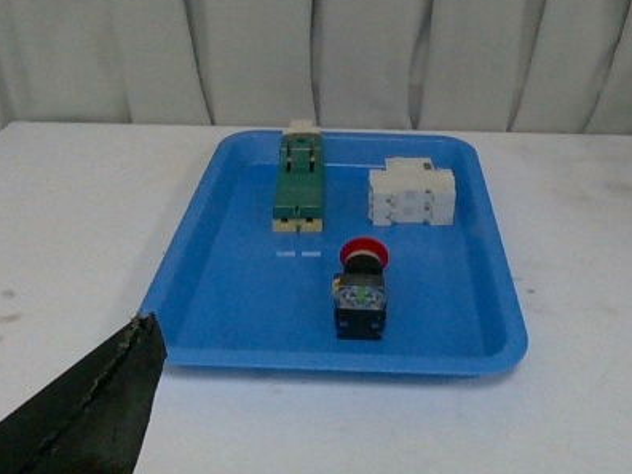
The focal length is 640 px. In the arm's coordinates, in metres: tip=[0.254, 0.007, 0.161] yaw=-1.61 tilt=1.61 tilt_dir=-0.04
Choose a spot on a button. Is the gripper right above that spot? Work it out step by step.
Button: pixel (361, 289)
Spot straight below the gripper: below the picture
Offset right in the picture ≈ 0.004 m
Offset up in the picture ≈ 0.290 m
Picture right, in the arm's axes = (cos(yaw), sin(yaw)) = (cos(-1.61), sin(-1.61)) = (-0.039, -0.999)
Picture up, in the arm's axes = (-sin(yaw), cos(yaw)) = (0.999, -0.039)
Move = offset right × picture right + offset up × picture up = 0.004 × (-0.039, -0.999) + 0.290 × (0.999, -0.039) = (0.290, -0.015) m
Goal = tip + move = (0.254, 0.007) + (0.290, -0.015) = (0.544, -0.008) m
Length of the move = √(0.290² + (-0.015)²) = 0.290 m
Lined up (within 0.02 m)? 0.290 ≥ 0.02, so no
